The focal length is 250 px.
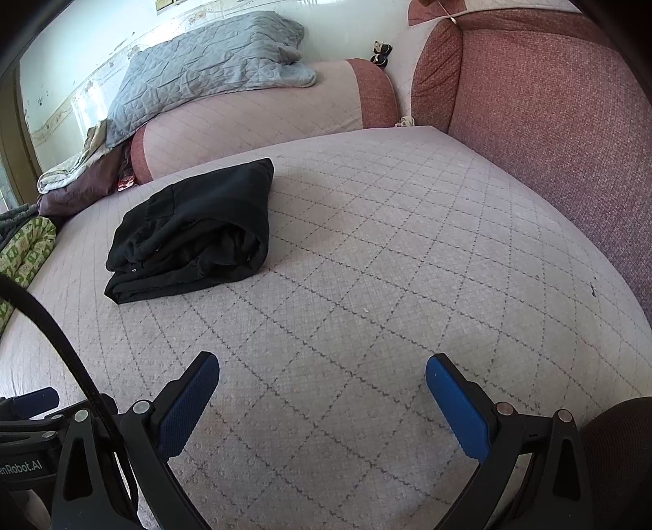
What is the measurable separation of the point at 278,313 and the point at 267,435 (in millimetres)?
82

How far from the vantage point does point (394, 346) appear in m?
0.14

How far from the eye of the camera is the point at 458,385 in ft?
0.26

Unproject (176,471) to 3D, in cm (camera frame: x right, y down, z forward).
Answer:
(-8.6, 11.1, 9.5)

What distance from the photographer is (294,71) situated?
45.2cm

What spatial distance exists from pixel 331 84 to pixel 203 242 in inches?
22.25

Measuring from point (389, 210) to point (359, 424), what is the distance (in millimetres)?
204

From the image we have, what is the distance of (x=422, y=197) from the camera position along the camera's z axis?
0.26 metres

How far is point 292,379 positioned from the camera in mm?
133

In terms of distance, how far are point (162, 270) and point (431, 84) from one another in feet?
2.35

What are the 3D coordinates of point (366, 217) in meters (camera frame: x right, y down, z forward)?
(0.042, -0.063, 0.241)

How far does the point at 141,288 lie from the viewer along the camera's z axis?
194 mm

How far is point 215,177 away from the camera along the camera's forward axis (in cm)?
25.2

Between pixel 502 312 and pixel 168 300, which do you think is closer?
pixel 502 312

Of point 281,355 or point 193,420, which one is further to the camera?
point 281,355

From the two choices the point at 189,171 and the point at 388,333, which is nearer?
the point at 388,333

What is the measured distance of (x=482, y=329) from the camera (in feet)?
0.43

